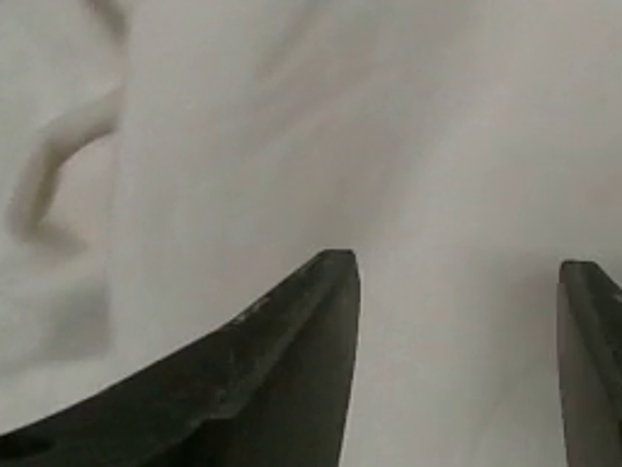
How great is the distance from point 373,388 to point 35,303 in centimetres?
11.8

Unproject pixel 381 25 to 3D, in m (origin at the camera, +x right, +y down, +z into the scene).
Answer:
(0.016, -0.048, 0.216)

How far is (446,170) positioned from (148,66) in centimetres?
9.1

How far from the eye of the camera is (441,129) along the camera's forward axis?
8.35 inches

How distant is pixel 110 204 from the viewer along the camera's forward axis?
0.28 m

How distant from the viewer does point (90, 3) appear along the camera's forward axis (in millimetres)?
267

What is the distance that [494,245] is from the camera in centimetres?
21.0

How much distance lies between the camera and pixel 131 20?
26.0 centimetres

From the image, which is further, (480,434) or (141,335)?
(141,335)

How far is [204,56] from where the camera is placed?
24.8cm

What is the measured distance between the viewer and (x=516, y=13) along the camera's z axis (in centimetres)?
19.6

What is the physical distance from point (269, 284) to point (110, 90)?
2.76 inches

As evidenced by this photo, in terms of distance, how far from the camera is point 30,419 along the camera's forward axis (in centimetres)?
31.2

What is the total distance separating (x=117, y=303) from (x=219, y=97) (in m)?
0.07

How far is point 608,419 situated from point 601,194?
117mm

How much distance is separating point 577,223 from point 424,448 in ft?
0.23

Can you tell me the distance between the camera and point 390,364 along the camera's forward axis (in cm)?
23.2

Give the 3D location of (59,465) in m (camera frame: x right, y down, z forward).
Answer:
(-0.018, 0.017, 0.076)

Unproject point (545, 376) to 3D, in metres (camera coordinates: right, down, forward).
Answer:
(0.052, 0.032, 0.209)
